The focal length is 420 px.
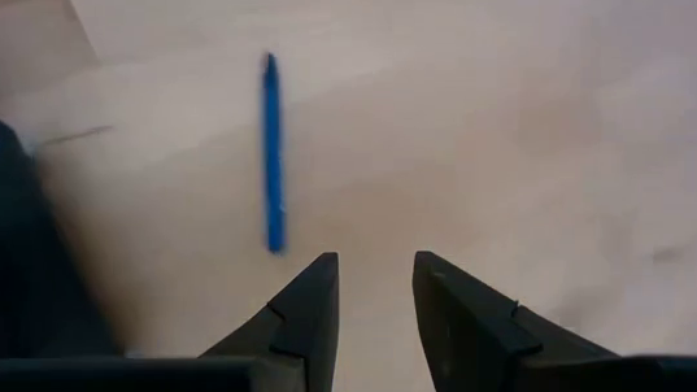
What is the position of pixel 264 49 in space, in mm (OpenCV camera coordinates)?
(-39, -67, 192)

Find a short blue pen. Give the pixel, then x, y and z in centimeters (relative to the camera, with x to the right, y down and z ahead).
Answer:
[271, 152], at (-3.6, -2.0, 19.5)

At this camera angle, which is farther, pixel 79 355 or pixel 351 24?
pixel 351 24

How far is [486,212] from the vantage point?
0.707 feet

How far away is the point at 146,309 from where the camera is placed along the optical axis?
0.19 metres

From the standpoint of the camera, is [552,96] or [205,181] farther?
[552,96]

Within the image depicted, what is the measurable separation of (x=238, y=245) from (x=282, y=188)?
0.111 feet

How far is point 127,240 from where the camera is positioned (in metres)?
0.19

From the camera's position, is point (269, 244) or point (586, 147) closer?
point (269, 244)

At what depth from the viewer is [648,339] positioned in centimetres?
23.7

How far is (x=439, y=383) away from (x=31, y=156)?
7.49 inches

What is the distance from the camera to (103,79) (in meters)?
0.18

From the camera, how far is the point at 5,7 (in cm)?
17.3

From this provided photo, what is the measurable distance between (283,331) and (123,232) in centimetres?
15.3

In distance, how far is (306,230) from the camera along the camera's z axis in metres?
0.20

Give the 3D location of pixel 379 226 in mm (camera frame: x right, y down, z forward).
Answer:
(15, 15, 207)

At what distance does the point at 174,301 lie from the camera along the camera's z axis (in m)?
0.19
